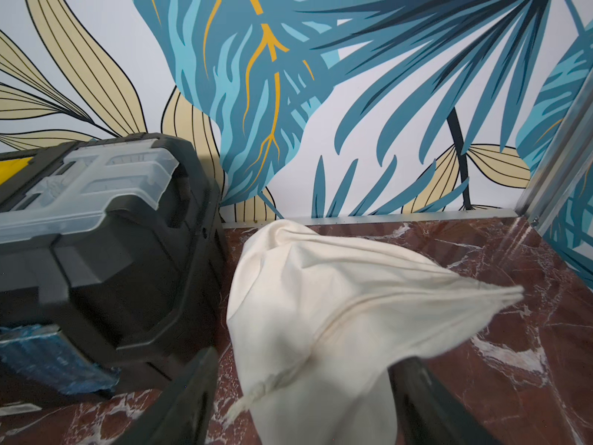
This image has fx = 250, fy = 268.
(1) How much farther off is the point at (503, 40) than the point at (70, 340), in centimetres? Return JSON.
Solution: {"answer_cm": 11.7}
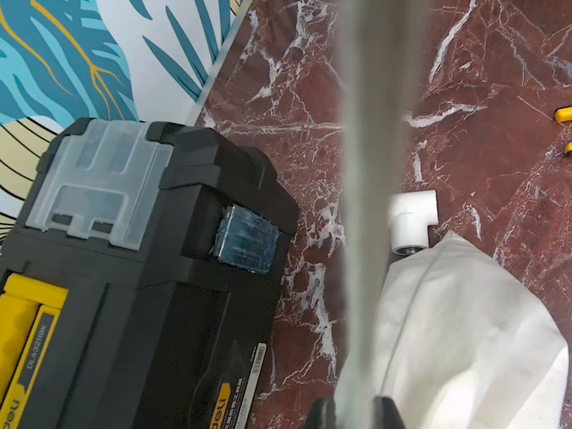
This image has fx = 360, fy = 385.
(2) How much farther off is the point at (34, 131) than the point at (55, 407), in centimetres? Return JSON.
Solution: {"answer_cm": 17.5}
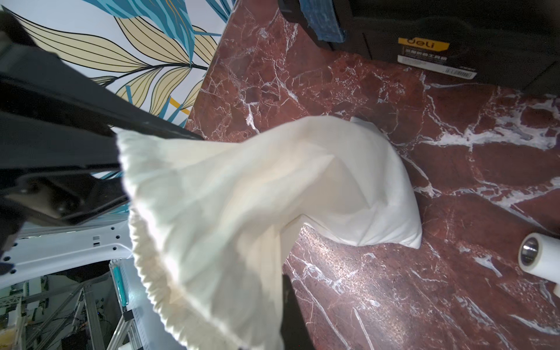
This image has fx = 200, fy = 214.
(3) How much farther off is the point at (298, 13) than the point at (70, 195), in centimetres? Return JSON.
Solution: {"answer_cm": 16.0}
